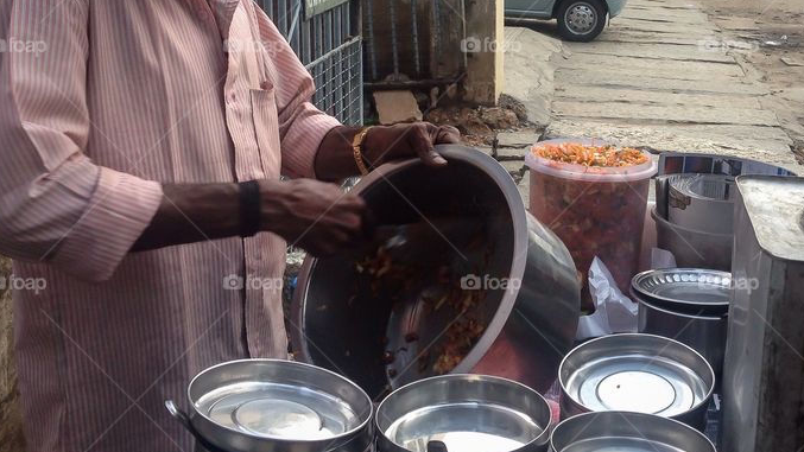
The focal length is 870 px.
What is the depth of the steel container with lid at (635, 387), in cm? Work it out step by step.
Edges: (558, 371), (715, 386)
Real size: about 28.1 cm
Apparent size = sqrt((715 - 558)^2 + (386 - 371)^2) = 158 px
Depth = focal length * real size / apparent size = 870 * 28.1 / 158 = 154.7 cm
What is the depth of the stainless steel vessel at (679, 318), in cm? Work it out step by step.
Edges: (719, 270), (719, 383)
Real size: about 24.8 cm
Apparent size = 383 - 270 = 113 px
Depth = focal length * real size / apparent size = 870 * 24.8 / 113 = 190.9 cm
